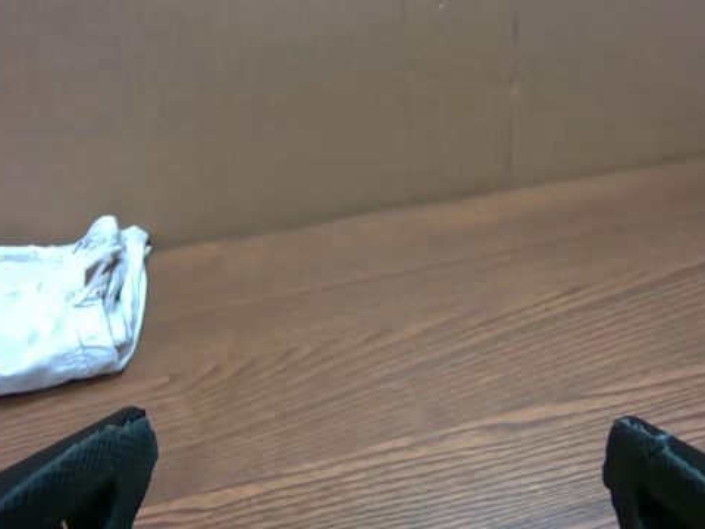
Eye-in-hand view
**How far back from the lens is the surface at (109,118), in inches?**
~21.9 in

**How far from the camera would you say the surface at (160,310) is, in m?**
~0.483 m

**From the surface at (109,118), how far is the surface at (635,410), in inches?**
~23.2 in

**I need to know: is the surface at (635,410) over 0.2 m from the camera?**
yes

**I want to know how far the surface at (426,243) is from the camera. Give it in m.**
~0.545 m

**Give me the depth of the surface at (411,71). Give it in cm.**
~58.2 cm

